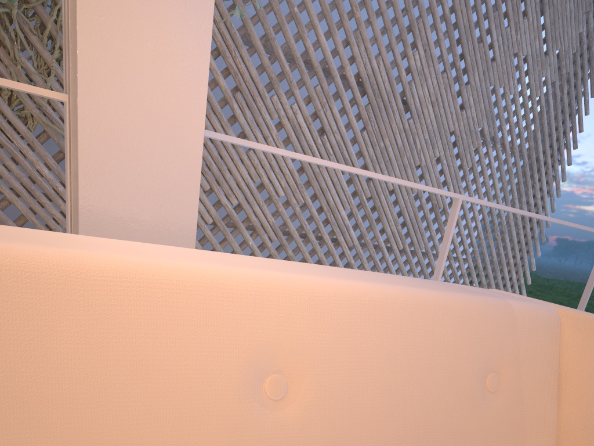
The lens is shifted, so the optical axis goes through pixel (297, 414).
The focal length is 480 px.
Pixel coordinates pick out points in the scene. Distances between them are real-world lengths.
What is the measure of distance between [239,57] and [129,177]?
1911 millimetres

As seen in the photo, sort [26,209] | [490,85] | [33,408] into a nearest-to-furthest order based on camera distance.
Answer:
[33,408] < [26,209] < [490,85]

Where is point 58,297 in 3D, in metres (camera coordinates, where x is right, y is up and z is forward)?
(-0.14, 0.07, 0.28)

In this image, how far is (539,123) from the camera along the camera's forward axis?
328 centimetres

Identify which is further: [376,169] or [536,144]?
[536,144]

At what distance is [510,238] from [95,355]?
4.07m

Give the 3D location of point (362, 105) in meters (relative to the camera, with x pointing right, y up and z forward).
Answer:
(0.34, 1.60, 2.47)

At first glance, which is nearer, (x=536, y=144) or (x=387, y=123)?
(x=387, y=123)

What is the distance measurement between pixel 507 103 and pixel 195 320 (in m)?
3.62

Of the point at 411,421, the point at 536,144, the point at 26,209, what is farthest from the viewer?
the point at 536,144

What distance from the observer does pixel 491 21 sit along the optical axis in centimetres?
271

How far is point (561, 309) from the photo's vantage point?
0.53 meters

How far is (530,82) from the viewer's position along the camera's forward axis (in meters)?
3.09

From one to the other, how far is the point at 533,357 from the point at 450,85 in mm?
2956

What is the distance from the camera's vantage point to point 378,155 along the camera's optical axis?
2.65m

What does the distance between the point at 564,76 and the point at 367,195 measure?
71.6 inches

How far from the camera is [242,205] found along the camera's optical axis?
7.65ft

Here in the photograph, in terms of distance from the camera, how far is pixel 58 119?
1.79 meters

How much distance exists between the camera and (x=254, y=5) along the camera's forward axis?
2.01 m

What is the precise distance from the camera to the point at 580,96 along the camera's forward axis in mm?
3398

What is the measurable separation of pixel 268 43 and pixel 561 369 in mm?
2384

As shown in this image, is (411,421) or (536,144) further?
(536,144)

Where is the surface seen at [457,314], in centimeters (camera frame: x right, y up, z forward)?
(15, 9, 44)
